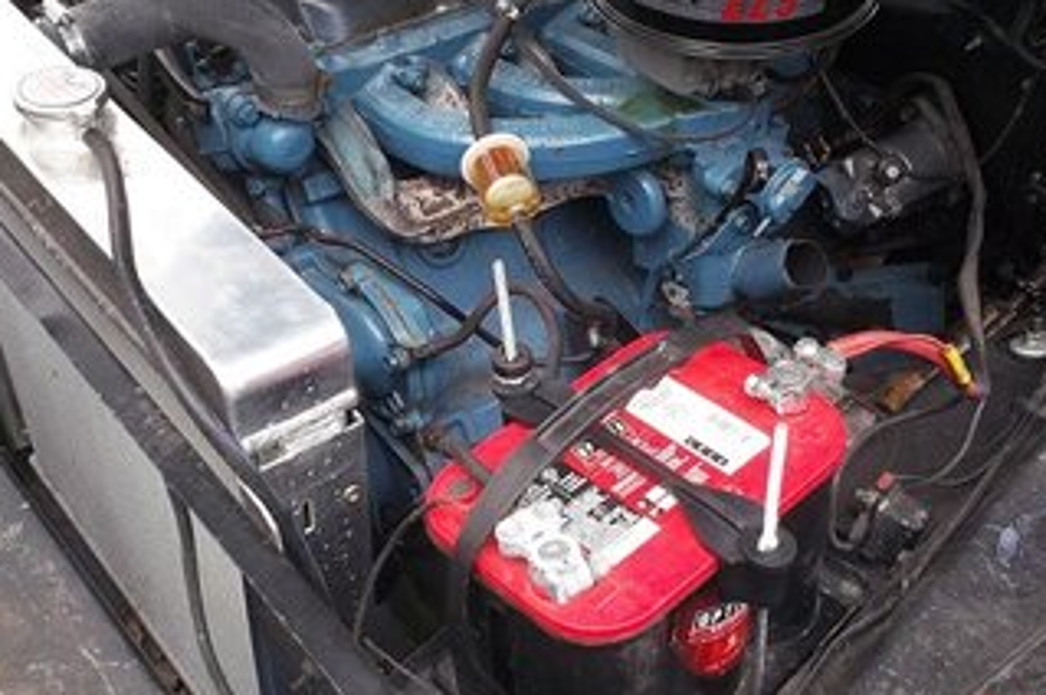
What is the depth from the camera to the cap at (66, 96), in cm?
98.5
